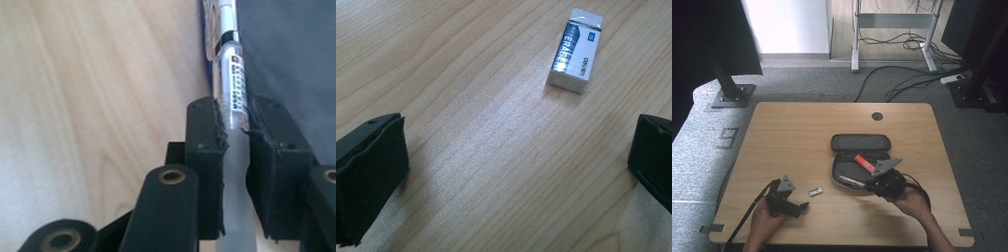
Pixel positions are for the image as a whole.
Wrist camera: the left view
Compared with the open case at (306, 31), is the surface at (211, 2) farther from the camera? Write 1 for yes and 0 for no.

0

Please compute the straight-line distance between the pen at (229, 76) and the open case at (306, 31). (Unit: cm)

12.5 centimetres

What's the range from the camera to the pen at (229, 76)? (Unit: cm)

9.8 centimetres

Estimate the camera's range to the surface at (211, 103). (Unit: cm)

10.0 centimetres

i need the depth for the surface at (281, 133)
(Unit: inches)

3.1 inches

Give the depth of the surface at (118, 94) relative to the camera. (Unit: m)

0.201 metres

